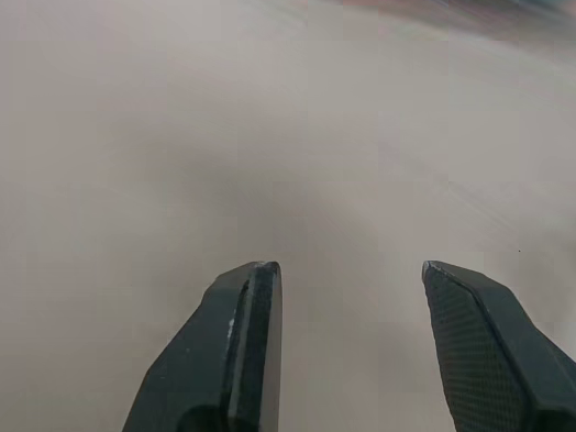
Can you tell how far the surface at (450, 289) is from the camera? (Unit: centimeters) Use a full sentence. Looking through the camera, the surface at (450, 289) is about 8.2 cm away.
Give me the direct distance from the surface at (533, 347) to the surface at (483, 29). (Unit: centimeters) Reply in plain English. Straight-line distance, the surface at (533, 347) to the surface at (483, 29): 29.4 cm.
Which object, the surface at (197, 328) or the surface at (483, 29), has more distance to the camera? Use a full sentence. Given the surface at (197, 328) and the surface at (483, 29), the farther one from the lens is the surface at (483, 29).
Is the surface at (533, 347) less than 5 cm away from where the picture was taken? Nope
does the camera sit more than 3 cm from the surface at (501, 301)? Yep
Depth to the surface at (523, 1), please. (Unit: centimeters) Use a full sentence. The range from the camera to the surface at (523, 1) is 27.8 cm.
